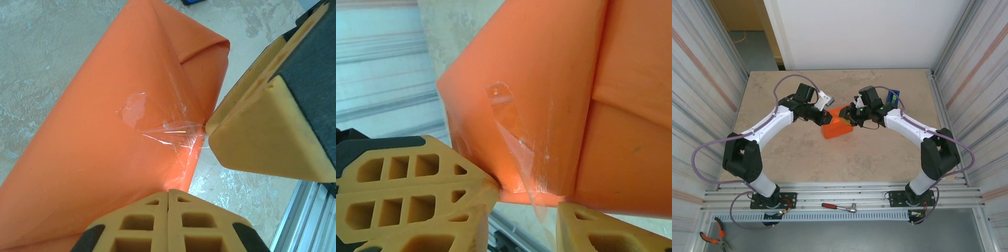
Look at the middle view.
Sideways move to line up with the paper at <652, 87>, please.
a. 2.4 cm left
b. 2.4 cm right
b

